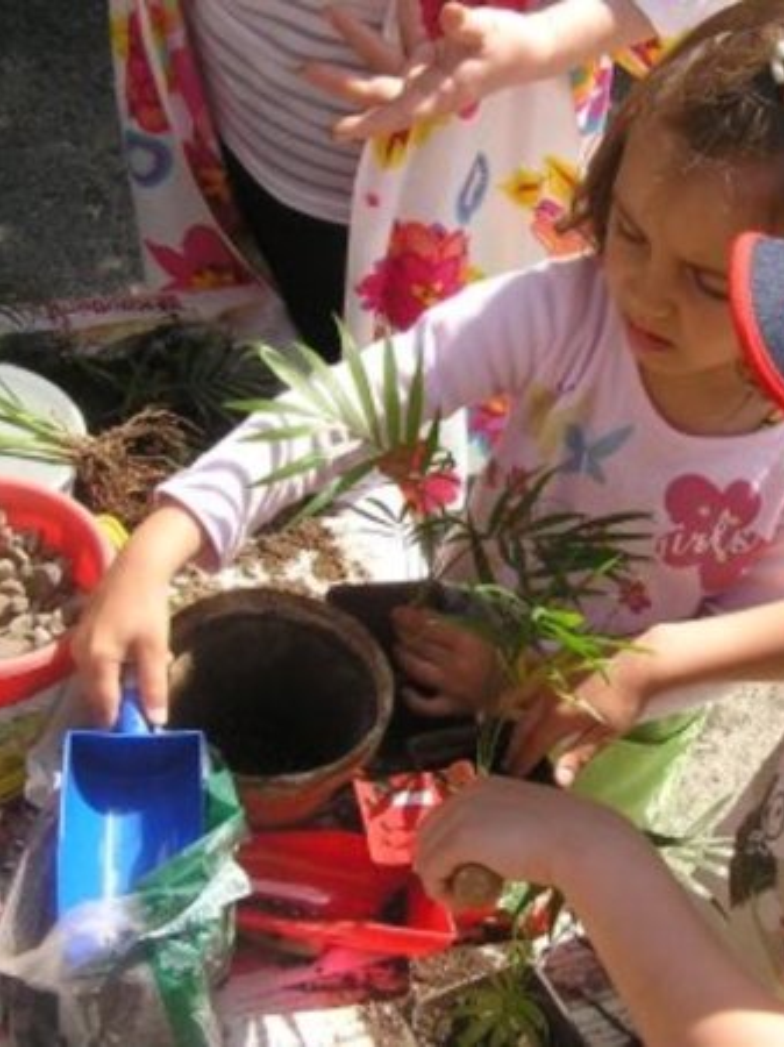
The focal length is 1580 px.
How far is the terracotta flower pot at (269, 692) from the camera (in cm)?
105.1
